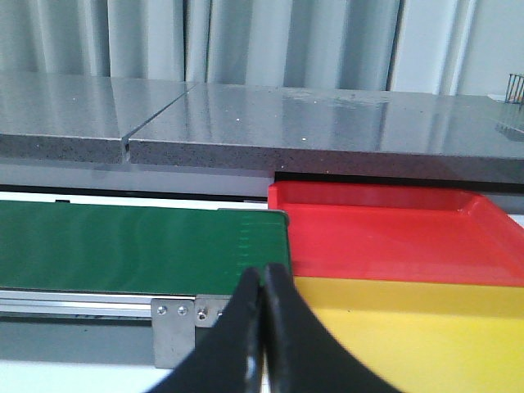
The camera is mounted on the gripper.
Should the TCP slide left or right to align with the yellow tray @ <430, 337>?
That's right.
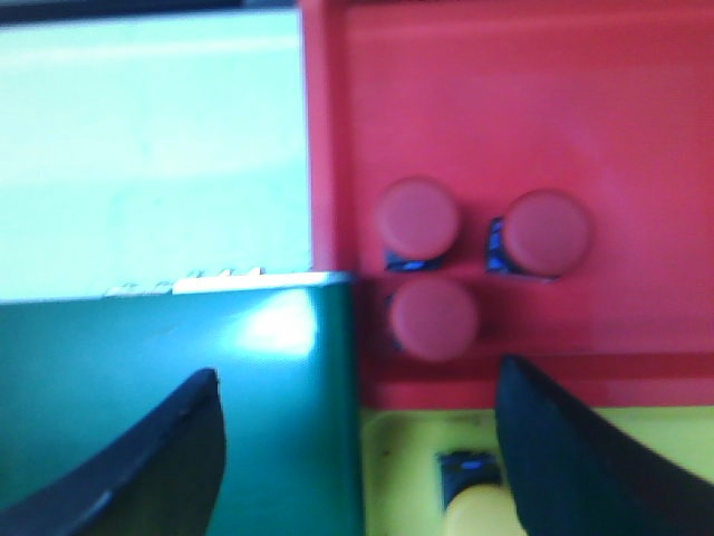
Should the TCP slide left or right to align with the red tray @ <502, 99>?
That's right.
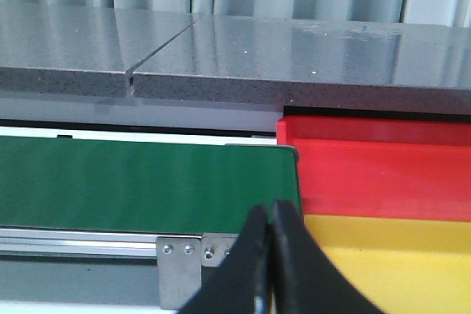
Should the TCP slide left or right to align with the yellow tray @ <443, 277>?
That's right.
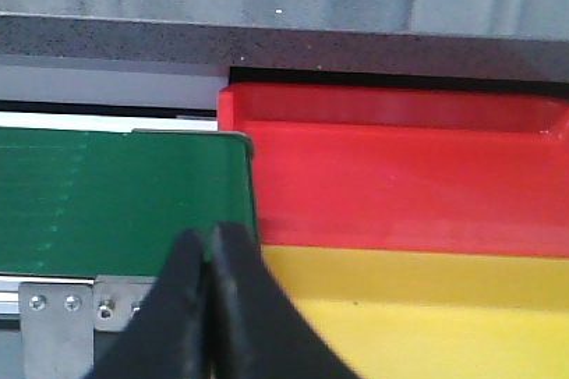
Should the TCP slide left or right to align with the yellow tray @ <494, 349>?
That's right.
